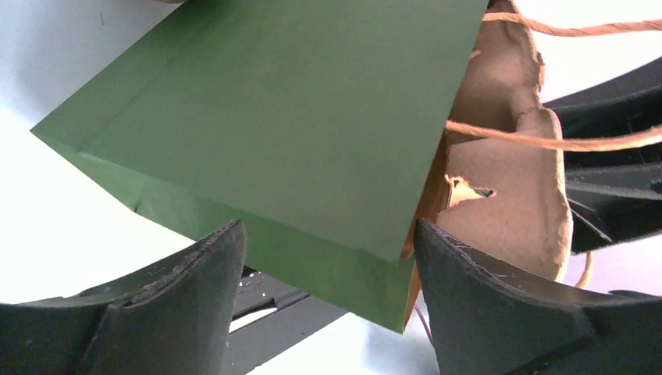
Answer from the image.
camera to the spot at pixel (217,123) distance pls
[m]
0.196 m.
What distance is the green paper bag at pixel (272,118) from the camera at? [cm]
18.7 cm.
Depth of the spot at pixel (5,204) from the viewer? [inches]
10.0 in.
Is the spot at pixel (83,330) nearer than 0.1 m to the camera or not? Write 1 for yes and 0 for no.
1
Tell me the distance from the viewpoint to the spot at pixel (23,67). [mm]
257 mm.
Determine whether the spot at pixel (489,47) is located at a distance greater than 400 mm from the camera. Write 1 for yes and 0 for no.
0
